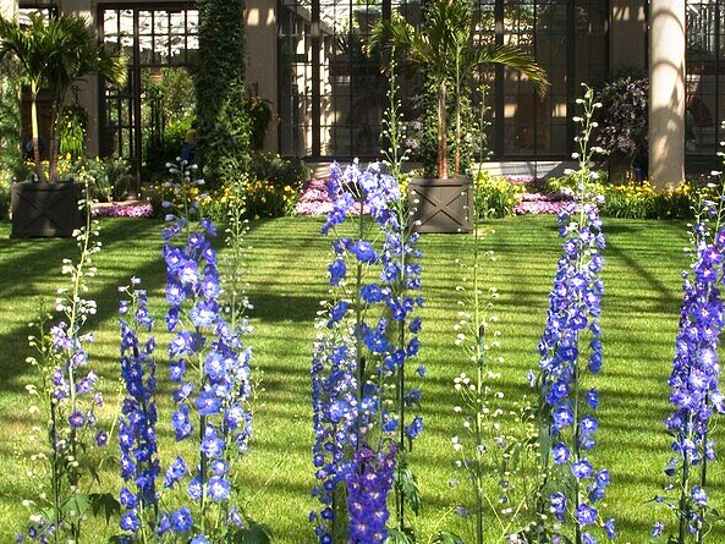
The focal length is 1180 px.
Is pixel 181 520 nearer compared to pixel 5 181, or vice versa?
pixel 181 520

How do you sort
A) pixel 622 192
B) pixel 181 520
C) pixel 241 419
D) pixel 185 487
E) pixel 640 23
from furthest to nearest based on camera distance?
pixel 640 23
pixel 622 192
pixel 185 487
pixel 241 419
pixel 181 520

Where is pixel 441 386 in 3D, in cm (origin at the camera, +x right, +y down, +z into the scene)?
(38, 54, 562)

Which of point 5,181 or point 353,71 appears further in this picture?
point 353,71

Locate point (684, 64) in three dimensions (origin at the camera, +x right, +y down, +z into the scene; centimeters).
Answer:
(432, -279, 1550)

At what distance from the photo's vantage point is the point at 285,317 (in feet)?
24.5

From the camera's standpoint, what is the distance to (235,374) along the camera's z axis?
239cm

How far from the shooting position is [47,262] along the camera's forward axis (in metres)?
10.2

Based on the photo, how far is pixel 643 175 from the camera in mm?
16811

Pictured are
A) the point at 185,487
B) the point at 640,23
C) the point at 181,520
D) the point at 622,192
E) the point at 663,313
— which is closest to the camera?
the point at 181,520

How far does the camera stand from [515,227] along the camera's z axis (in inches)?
502

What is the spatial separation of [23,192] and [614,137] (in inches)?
324

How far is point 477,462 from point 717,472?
197 cm

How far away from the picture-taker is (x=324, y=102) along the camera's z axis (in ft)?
59.8

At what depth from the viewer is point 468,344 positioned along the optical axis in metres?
2.92

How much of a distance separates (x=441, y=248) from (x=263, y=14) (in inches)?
312

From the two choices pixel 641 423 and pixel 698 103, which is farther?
pixel 698 103

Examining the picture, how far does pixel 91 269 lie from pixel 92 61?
11004 millimetres

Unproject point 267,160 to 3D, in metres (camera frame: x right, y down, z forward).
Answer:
(-1.23, -1.45, 15.48)

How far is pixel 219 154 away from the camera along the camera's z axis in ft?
47.8

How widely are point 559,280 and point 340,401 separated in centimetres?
52

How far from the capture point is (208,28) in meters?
14.6

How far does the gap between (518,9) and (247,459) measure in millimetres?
14929
